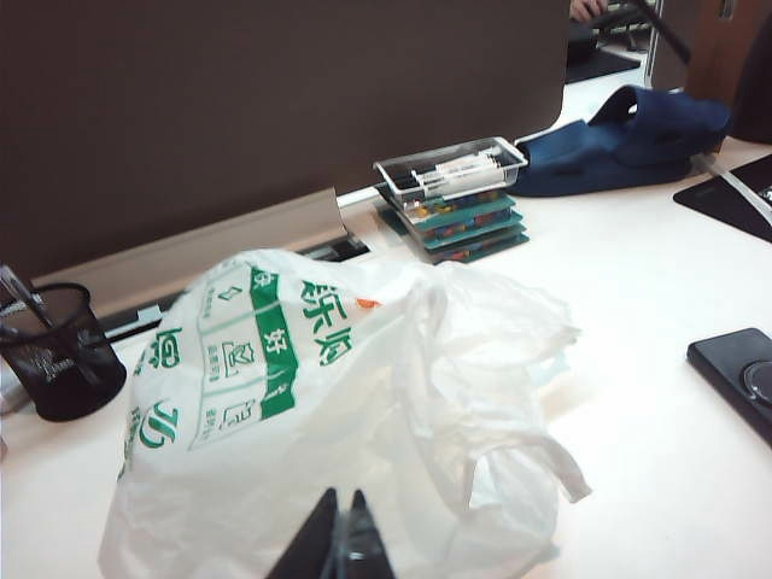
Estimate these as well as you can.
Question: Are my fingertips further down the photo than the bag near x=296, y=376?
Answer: yes

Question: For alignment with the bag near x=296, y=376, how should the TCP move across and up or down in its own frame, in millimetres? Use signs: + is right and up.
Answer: -53, -127

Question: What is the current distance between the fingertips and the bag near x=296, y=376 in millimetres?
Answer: 242

